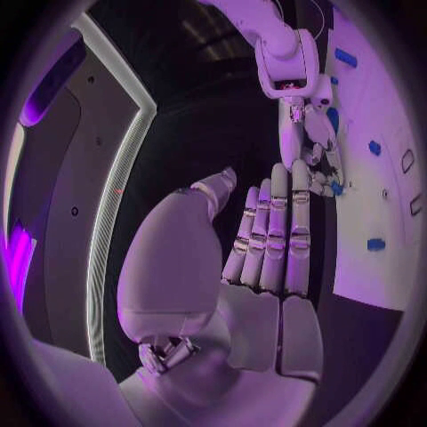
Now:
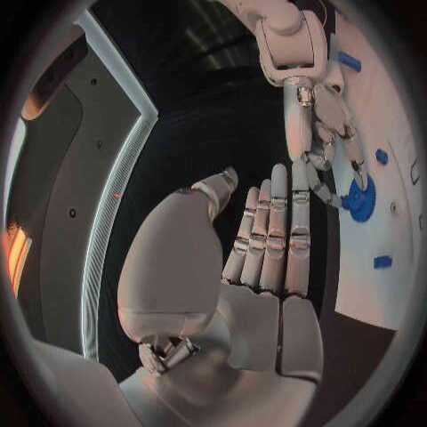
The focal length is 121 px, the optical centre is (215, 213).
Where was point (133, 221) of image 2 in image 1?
[135, 215]
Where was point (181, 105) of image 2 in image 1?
[180, 98]
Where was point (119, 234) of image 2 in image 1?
[122, 229]
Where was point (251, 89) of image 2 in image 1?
[251, 80]
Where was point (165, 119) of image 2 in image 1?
[164, 112]
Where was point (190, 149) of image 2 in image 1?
[191, 141]
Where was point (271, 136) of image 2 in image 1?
[271, 128]
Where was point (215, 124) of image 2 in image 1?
[215, 116]
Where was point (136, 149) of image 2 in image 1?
[136, 143]
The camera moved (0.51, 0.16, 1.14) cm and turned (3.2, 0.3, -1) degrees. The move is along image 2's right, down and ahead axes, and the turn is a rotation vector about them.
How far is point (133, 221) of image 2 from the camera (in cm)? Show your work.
Same point in image 1: (135, 215)
Lens distortion: too large to triangulate
Depth by eye ≈ 87.0 cm
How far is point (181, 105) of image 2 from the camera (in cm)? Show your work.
Same point in image 1: (180, 98)
Lens distortion: too large to triangulate
Depth by eye ≈ 121.4 cm
